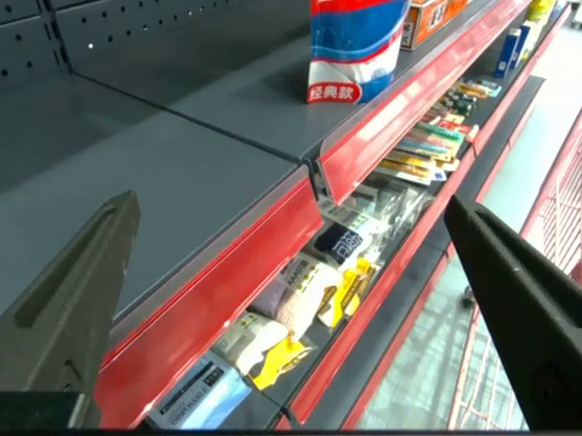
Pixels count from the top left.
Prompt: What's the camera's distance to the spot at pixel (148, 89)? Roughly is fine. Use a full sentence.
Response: The z-distance from the camera to the spot at pixel (148, 89) is 38 centimeters.

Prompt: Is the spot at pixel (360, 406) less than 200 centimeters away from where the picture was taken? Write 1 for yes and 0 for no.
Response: 1

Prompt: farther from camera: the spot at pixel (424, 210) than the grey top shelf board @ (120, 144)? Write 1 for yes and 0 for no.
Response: 1

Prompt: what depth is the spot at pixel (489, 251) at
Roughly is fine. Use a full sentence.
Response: The camera sees the spot at pixel (489, 251) at a depth of 11 centimeters.

